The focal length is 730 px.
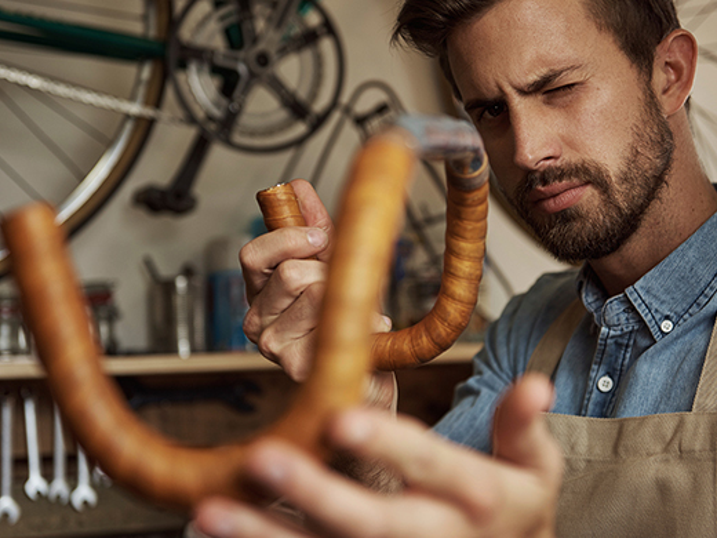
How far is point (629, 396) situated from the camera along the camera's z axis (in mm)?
808

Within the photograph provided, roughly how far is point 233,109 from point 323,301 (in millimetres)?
1223

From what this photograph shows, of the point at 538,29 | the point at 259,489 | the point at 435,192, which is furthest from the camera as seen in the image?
the point at 435,192

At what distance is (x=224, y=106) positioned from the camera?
1.44 meters

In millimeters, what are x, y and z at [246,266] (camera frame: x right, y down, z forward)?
(-101, -2, 656)

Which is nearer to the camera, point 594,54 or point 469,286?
point 469,286

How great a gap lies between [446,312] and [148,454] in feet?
0.94

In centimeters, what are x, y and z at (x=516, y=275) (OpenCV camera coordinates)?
(42, 2, 191)

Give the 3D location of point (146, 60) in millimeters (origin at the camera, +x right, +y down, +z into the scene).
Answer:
(-428, -423, 1475)

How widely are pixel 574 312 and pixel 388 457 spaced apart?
2.56 feet

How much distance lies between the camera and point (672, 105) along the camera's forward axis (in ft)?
2.95

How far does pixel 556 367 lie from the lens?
962 millimetres

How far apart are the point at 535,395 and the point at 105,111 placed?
1460mm

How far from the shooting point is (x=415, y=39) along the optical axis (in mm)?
983

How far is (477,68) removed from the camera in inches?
32.7

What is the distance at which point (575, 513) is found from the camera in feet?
2.56

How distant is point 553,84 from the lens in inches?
31.1

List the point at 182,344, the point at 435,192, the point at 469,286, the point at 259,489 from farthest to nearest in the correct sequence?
the point at 435,192
the point at 182,344
the point at 469,286
the point at 259,489

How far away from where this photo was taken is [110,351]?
1356mm

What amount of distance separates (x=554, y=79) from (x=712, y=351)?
0.33m

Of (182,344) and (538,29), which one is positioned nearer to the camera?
(538,29)

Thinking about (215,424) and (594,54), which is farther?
(215,424)

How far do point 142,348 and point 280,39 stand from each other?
700mm
